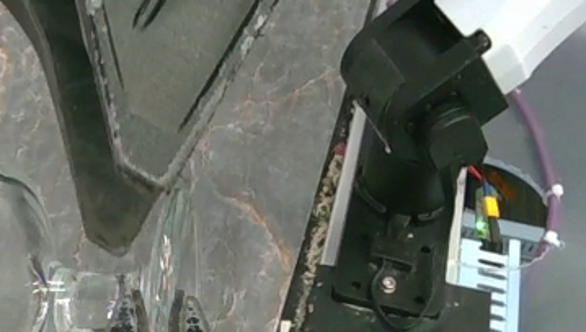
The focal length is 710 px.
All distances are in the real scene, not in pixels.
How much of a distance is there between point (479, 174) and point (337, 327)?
0.565ft

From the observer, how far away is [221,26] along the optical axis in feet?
0.556

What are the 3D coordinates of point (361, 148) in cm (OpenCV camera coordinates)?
(5.0, -1.3, 56.0)

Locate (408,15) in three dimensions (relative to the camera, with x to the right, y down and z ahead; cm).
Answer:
(6.3, -8.5, 42.8)

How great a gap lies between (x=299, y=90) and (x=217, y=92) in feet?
1.438

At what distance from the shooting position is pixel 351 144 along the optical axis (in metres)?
0.561

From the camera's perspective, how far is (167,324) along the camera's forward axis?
12.2 cm

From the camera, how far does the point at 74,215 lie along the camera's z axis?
491 mm

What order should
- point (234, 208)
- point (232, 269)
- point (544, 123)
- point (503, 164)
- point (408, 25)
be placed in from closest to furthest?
point (408, 25) < point (232, 269) < point (234, 208) < point (503, 164) < point (544, 123)

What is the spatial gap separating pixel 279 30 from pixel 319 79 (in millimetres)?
70

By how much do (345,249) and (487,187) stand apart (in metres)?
0.125

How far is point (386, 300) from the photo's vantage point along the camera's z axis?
18.11 inches

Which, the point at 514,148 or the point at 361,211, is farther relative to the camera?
the point at 514,148

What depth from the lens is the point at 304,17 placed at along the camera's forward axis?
0.663 m

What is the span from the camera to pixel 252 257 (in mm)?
484

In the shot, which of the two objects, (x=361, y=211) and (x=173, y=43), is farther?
(x=361, y=211)

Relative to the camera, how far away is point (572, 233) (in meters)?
0.520

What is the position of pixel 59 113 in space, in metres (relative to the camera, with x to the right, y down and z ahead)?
(-0.068, -0.016, 0.201)

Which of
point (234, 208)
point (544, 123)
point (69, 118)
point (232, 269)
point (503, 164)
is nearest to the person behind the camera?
point (69, 118)

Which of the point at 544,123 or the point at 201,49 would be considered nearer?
the point at 201,49

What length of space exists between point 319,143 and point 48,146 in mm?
211

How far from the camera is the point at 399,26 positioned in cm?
42.8

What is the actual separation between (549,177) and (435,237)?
0.349ft
